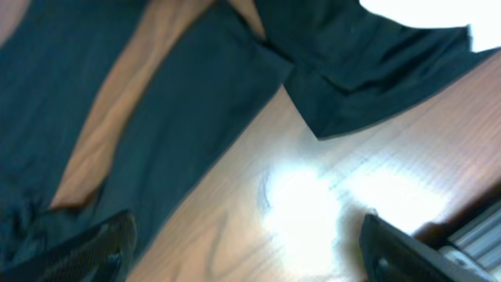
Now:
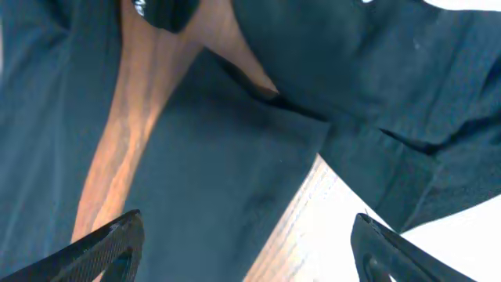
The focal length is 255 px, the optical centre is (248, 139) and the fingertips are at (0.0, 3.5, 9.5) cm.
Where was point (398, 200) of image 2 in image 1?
[322, 121]
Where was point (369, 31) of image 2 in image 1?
[328, 14]
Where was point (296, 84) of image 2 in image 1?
[279, 36]
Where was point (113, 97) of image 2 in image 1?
[144, 16]
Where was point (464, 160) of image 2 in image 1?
[361, 103]
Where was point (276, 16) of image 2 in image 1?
out of view
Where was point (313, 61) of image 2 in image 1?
[293, 23]
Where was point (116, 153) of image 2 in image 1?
[138, 61]
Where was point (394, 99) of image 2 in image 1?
[333, 59]
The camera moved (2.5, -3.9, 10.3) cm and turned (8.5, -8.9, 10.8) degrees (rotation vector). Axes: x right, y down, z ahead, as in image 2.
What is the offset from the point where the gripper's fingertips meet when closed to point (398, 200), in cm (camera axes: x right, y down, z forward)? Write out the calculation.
Same point in image 1: (322, 121)
Lens distortion: small
Without the rotation = (322, 121) rotated by (-8.5, 8.9, -10.8) degrees = (365, 141)
Disparity in y = 141 - 200 = -59 px
Pixels from centre = 141 - 139 = 2 px
Depth = (focal length × move down - pixels from centre × move ahead) / disparity = (255 × (-3.9) - 2 × 10.3) / (-59) = (-994.5 - 20.6) / (-59) = -1015.1 / (-59) = 17.2 cm
Right of the camera = (x - centre x) × depth / focal length = (398 - 248) × 17.2 / 255 = 10.1 cm
Down from the camera = (y - centre y) × depth / focal length = (200 - 139) × 17.2 / 255 = 4.1 cm
Offset = (right, down, depth) - fingertips = (10.1, 4.1, 17.2) - (0.0, 3.5, 9.5) = (10.1, 0.6, 7.7) cm
Between the fingers? no
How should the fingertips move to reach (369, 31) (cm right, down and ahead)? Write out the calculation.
Same point in image 1: (328, 14)
Lens distortion: small
Without the rotation = (328, 14) rotated by (-8.5, 8.9, -10.8) degrees = (345, 37)
Disparity in x = 345 - 369 = -24 px
Pixels from centre = 345 - 248 = 97 px
Depth = (focal length × move right - pixels from centre × move ahead) / disparity = (255 × 2.5 - 97 × 10.3) / (-24) = (637.5 - 999.1) / (-24) = -361.6 / (-24) = 15.1 cm
Right of the camera = (x - centre x) × depth / focal length = (369 - 248) × 15.1 / 255 = 7.2 cm
Down from the camera = (y - centre y) × depth / focal length = (31 - 139) × 15.1 / 255 = -6.4 cm
Offset = (right, down, depth) - fingertips = (7.2, -6.4, 15.1) - (0.0, 3.5, 9.5) = (7.2, -9.9, 5.6) cm
Between the fingers? no
